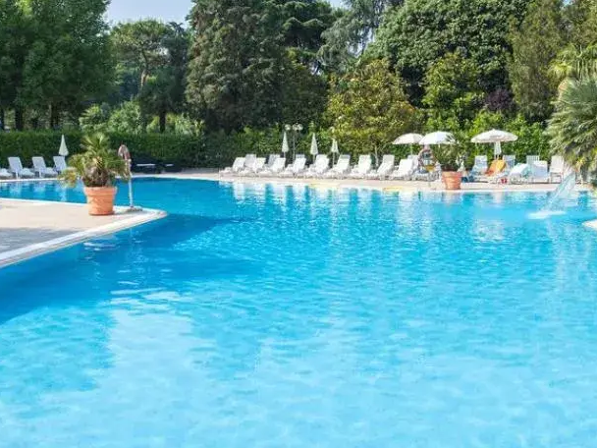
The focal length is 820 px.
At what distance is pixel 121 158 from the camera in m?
17.2

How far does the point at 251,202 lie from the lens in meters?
22.6

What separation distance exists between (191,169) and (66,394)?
3158 centimetres

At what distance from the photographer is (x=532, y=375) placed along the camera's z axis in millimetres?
6675

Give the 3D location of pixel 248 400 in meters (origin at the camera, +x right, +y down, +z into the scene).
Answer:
(-0.37, 1.31, 6.17)

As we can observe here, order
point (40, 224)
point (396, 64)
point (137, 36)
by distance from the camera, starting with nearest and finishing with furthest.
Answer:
point (40, 224)
point (396, 64)
point (137, 36)

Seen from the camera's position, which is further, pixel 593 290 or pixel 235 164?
pixel 235 164

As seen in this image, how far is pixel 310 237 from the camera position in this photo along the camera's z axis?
15122 millimetres

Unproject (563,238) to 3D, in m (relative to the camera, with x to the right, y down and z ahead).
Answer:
(4.75, 0.25, 14.53)

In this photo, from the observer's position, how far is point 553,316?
8620 mm

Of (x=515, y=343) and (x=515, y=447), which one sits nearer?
(x=515, y=447)

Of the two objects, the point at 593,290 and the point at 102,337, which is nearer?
the point at 102,337

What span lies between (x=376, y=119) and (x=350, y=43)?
1328cm

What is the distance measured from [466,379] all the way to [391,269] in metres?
4.93

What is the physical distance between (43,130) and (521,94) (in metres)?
21.5

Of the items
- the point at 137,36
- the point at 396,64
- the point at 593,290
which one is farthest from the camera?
the point at 137,36

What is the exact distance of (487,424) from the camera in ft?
18.5

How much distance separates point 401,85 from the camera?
34.5 metres

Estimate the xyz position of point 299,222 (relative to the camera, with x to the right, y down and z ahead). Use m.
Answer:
(0.04, -0.04, 17.60)

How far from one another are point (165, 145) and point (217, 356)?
3036 cm

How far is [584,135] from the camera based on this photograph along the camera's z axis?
15102mm

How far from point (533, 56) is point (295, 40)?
15307 mm

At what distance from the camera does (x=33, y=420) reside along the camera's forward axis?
18.9 feet
